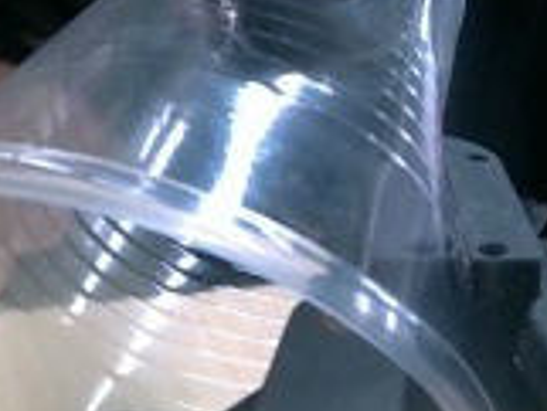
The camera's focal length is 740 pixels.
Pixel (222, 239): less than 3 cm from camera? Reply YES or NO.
NO
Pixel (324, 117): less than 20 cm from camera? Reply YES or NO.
YES
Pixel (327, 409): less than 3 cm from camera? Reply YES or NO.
NO
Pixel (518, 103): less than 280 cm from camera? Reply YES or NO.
YES
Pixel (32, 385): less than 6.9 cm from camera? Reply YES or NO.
NO
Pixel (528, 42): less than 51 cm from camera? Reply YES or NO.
NO
